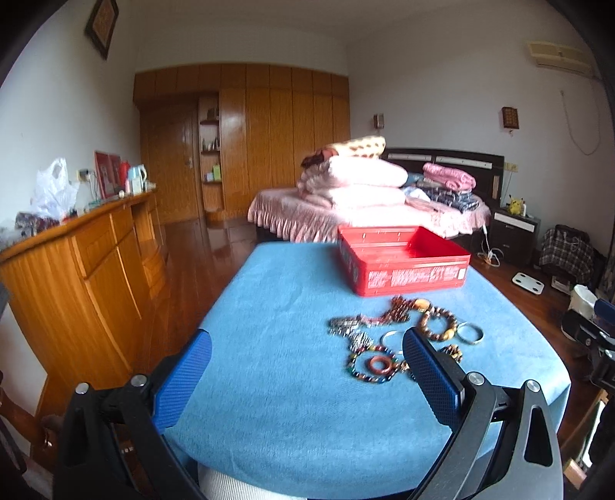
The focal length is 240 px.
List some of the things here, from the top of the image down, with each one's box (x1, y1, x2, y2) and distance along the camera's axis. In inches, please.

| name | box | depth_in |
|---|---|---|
| wooden cabinet | [134, 63, 350, 220] | 122.6 |
| bed | [248, 148, 504, 252] | 76.9 |
| folded pink quilt | [297, 156, 408, 193] | 49.7 |
| folded pink quilt | [423, 163, 476, 191] | 61.8 |
| folded pink quilt | [299, 184, 406, 209] | 53.7 |
| red box | [338, 227, 470, 297] | 23.7 |
| colorful beaded bracelet | [346, 345, 409, 383] | 9.9 |
| reddish brown ring | [366, 355, 393, 376] | 10.4 |

